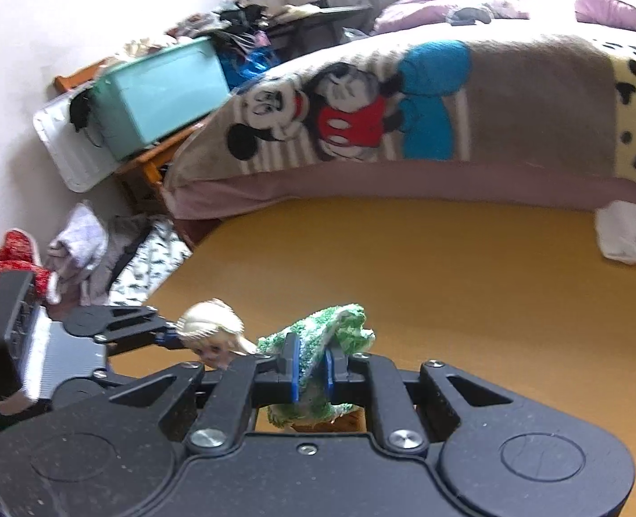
1. Please determine whether the spot at (539, 135) is closer to the camera than the spot at (180, 100).
yep
2. Range to the spot at (273, 42)? No need to be exact.
127 cm
3. Work out how far the spot at (188, 227) is from the camera's viewpoint. No need to be exact.
55 cm
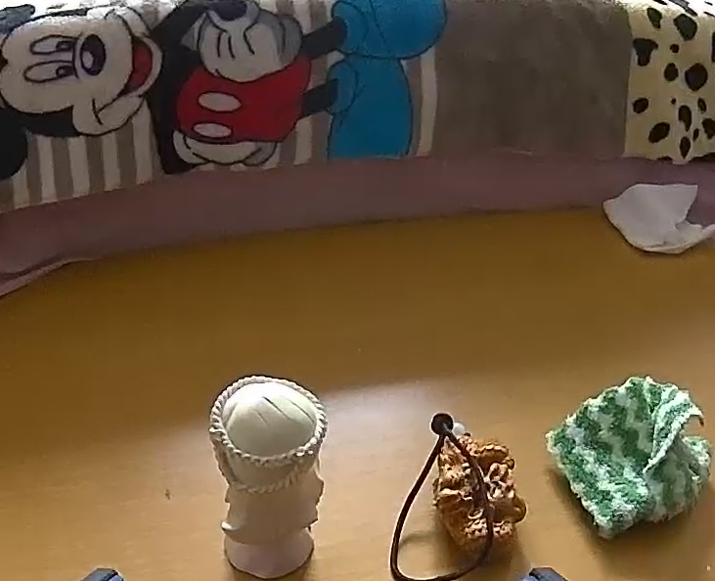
4. Please determine whether the spot at (198, 211) is closer to the camera than the spot at (704, 343).
nope
5. Range to the spot at (695, 83)? No need to be exact.
58 cm
6. Work out how far the spot at (289, 432) is from the camera's viewpoint. No need to be exact.
26 cm
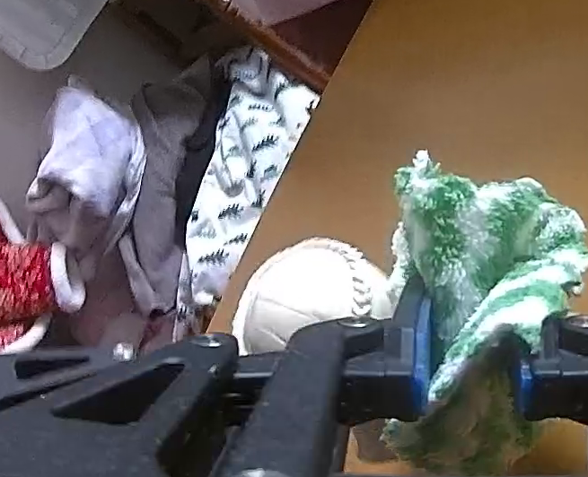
7. Please determine whether the spot at (472, 200) is closer to the camera than the spot at (66, 93).
yep
8. Range to the spot at (90, 252)? No need to be exact.
98 cm
9. Work out how far the spot at (219, 65) is from the camera's viewpoint. No need to be exact.
118 cm
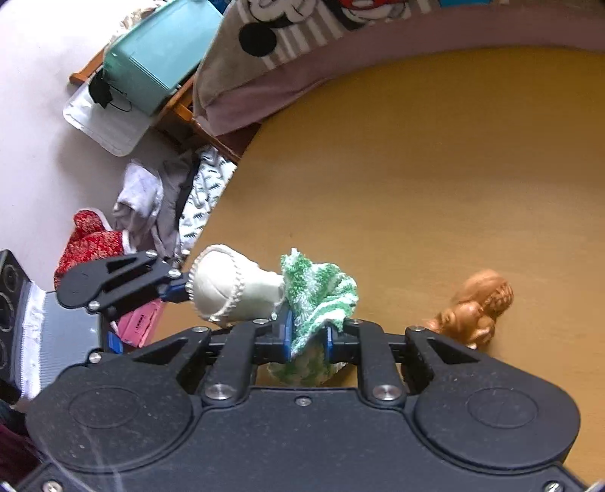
10. Please determine whether the spot at (352, 111) is closer to the camera than the spot at (503, 248).
nope
11. Range to the spot at (297, 170)? No need to be exact.
30 cm
12. Work out how far the spot at (359, 473) is from the camera's viewpoint. No need to be exact.
3 cm
